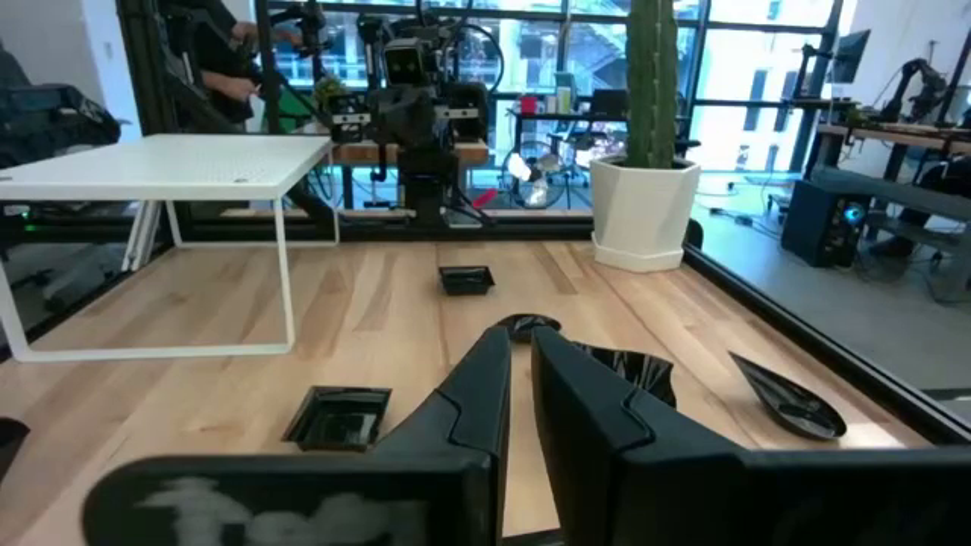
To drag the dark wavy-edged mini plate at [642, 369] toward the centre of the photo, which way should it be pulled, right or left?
Left
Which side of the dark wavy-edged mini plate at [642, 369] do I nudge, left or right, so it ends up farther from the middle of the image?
Left
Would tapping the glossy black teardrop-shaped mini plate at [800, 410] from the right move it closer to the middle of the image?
Yes
